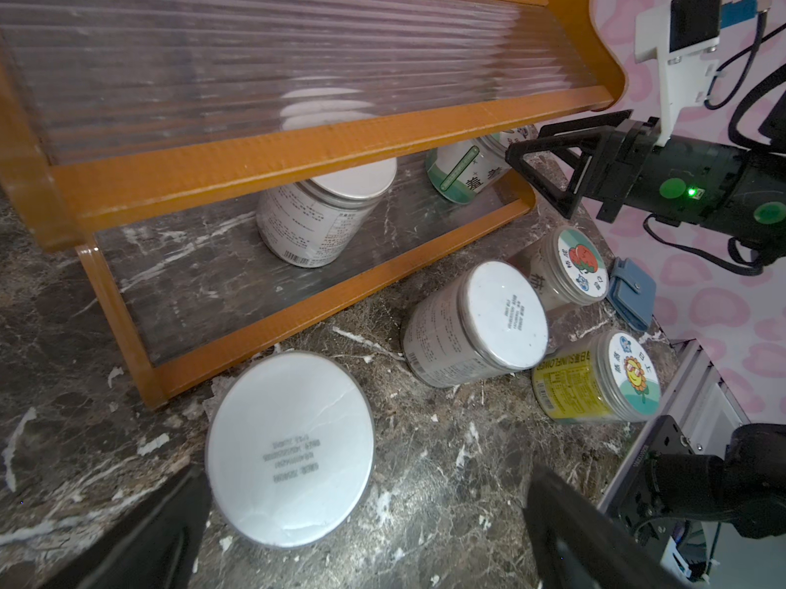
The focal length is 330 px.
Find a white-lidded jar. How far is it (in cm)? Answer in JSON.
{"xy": [476, 331], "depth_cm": 24.3}
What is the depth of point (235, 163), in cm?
13.3
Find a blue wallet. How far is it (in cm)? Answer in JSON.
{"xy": [630, 294], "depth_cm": 51.4}
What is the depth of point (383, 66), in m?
0.201
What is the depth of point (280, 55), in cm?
16.8
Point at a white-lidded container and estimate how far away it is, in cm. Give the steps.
Location: (288, 446)
Opposite edges: (217, 411), (365, 488)
Size in the image = sqrt((365 - 217)^2 + (488 - 411)^2) = 167 px
Actual size: about 8.2 cm
Depth = focal length * actual size / size in the image = 330 * 8.2 / 167 = 16.2 cm
